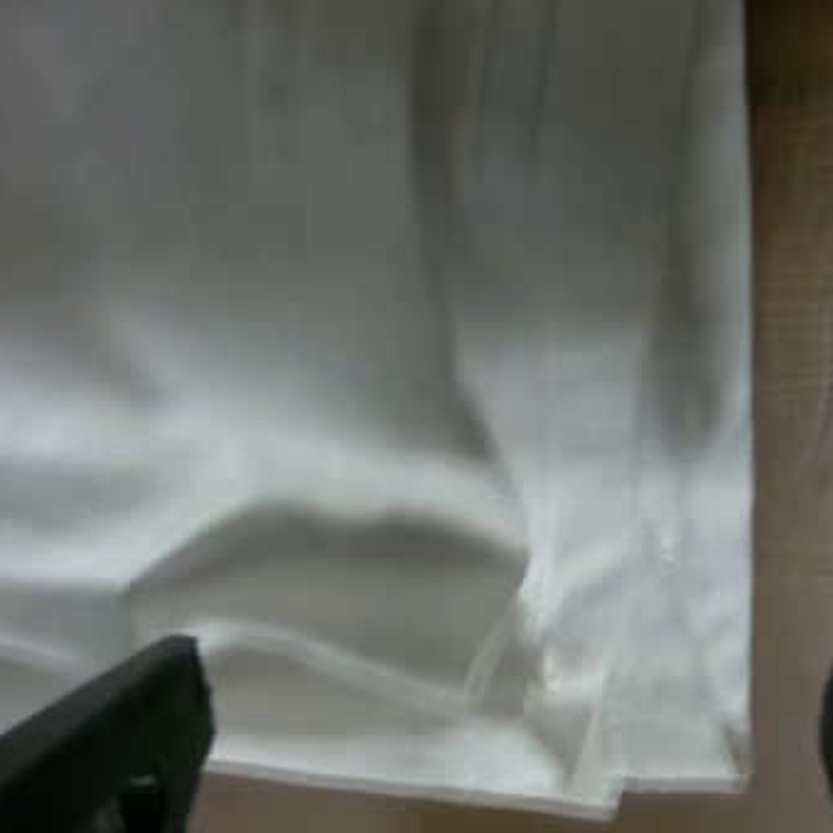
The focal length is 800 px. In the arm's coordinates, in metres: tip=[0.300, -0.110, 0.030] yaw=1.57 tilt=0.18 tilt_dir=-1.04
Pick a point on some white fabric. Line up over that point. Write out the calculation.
White fabric: pixel (242, 234)
Spot straight below the gripper: (556, 478)
Error right in the image ≈ -0.048 m
Error up in the image ≈ 0.038 m
Image right, in the arm's axes = (cos(yaw), sin(yaw)) = (cos(1.57), sin(1.57)) = (0.001, 1.000)
Image up, in the arm's axes = (-sin(yaw), cos(yaw)) = (-1.000, 0.001)
Move = error right * image right + error up * image up = -0.048 * (0.001, 1.000) + 0.038 * (-1.000, 0.001) = (-0.038, -0.048) m
Target = tip + move = (0.300, -0.110) + (-0.038, -0.048) = (0.262, -0.158) m
Distance to move = sqrt((-0.038)^2 + (-0.048)^2) = 0.061 m
Already lined up (within 0.02 m)? 0.061 >= 0.02, so no
